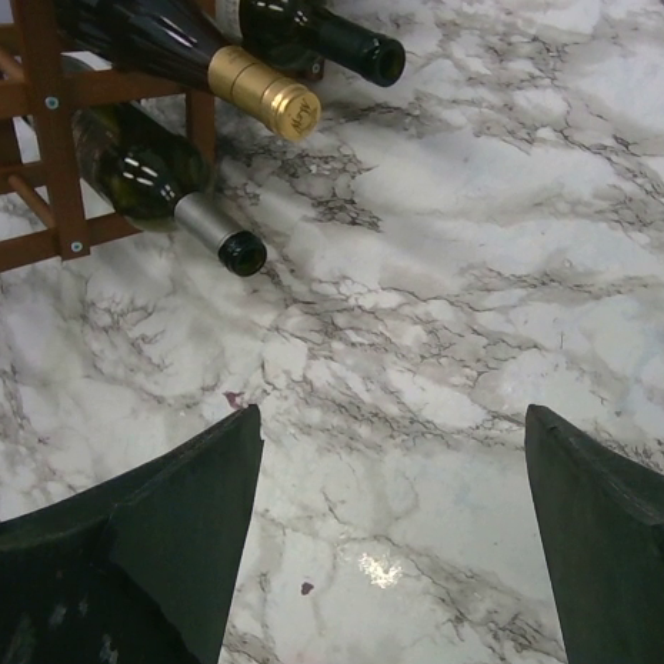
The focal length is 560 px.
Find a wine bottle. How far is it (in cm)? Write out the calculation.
Pixel: (153, 174)
Edge pixels: (135, 223), (202, 155)
Apparent span = √((202 − 135)² + (223 − 155)²) = 95 px
Actual span ≈ 6.8 cm
Depth = focal length × actual span ÷ apparent span = 560 × 6.8 ÷ 95 = 40.1 cm
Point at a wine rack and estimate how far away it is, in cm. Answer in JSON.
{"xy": [10, 89], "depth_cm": 33.5}
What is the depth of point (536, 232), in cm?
38.0
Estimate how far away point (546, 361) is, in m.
0.35
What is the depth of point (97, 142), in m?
0.38
